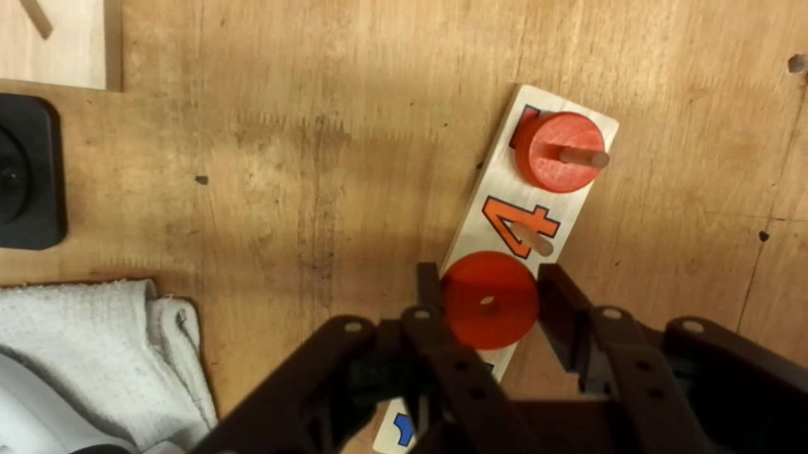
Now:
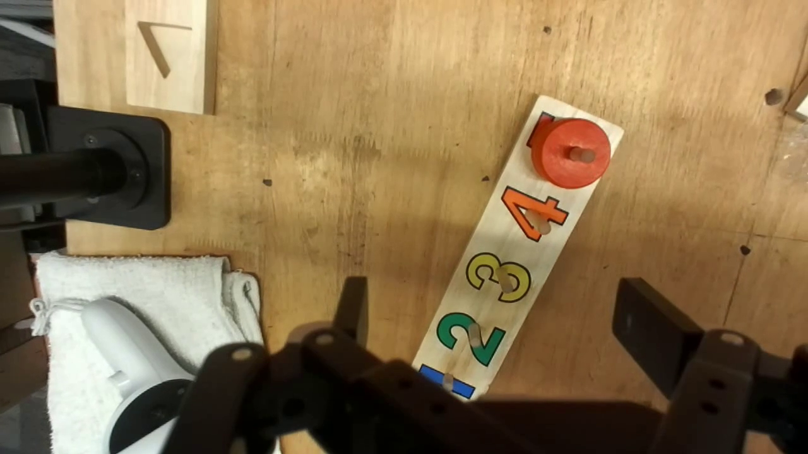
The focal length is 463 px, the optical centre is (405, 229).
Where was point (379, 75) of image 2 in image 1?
[345, 37]
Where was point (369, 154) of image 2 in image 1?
[336, 139]
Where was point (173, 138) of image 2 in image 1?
[64, 124]
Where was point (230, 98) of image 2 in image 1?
[144, 68]
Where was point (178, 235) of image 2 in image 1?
[80, 254]
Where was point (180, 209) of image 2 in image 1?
[81, 220]
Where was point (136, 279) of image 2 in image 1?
[22, 318]
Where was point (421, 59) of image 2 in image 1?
[398, 17]
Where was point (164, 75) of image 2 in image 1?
[44, 36]
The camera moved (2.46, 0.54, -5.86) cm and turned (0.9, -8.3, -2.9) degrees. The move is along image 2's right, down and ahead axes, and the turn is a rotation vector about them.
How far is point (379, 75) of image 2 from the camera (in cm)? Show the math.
Same point in image 1: (345, 37)
Lens distortion: small
Corrected for the turn = (345, 37) rotated by (-0.9, 8.3, 2.9) degrees = (422, 46)
Parallax in x = 422 - 379 = 43 px
Pixels from centre = 422 - 405 = 17 px
Depth = (focal length × move right - pixels from centre × move ahead) / parallax = (463 × 2.46 - 17 × (-5.86)) / 43 = (1138.98 - (-99.62)) / 43 = 1238.6 / 43 = 28.8 cm
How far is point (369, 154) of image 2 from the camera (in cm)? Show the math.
Same point in image 1: (336, 139)
Lens distortion: small
Corrected for the turn = (336, 139) rotated by (-0.9, 8.3, 2.9) degrees = (408, 146)
Parallax in x = 408 - 369 = 39 px
Pixels from centre = 408 - 405 = 3 px
Depth = (focal length × move right - pixels from centre × move ahead) / parallax = (463 × 2.46 - 3 × (-5.86)) / 39 = (1138.98 - (-17.58)) / 39 = 1156.56 / 39 = 29.7 cm
